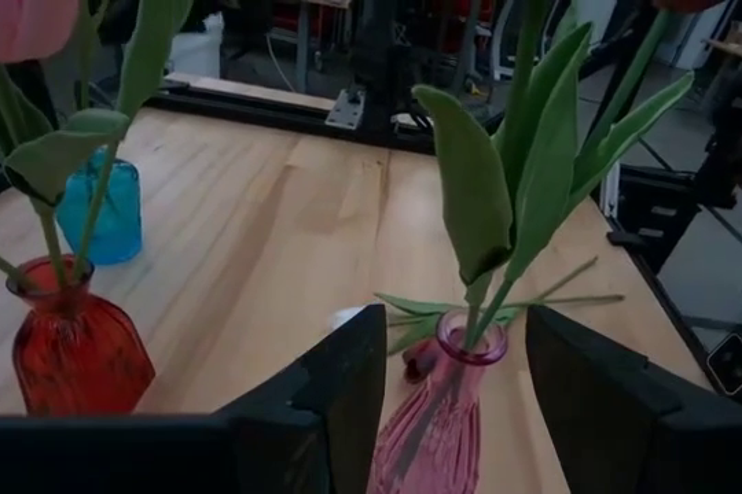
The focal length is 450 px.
Prompt: With respect to the red vase at 83,365, does a rightward slide of the gripper in the camera image move it toward it or away from it?
Response: away from it

Prompt: A robot reported the blue vase at 117,239 as the more distant object compared with the red vase at 83,365. Was that report accurate?
Response: yes

Prompt: A stop to keep the blue vase at 117,239 from being shoved away by the gripper should go on which side of the blue vase at 117,239, left or right, in the camera's view?
Response: left

Prompt: If a loop walks image rows from top to bottom, which of the blue vase at 117,239 or the red vase at 83,365 does it hit last?
Response: the red vase

Prompt: After applying np.flipud to the image, which would appear lower, the blue vase at 117,239 or the red vase at 83,365?
Response: the blue vase

Prompt: To stretch a string straight from the camera to one object, which needs the longer string, the blue vase at 117,239 or the red vase at 83,365?
Response: the blue vase

